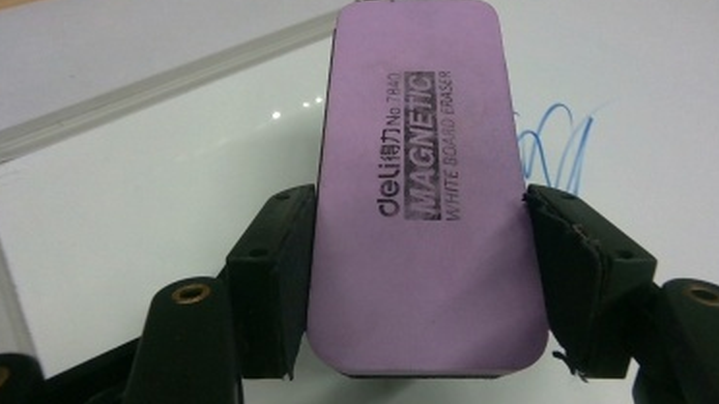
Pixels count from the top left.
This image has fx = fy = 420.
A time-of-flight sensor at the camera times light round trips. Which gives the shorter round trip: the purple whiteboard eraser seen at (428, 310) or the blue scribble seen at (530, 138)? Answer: the purple whiteboard eraser
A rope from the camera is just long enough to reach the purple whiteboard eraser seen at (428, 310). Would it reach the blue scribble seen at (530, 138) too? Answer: no
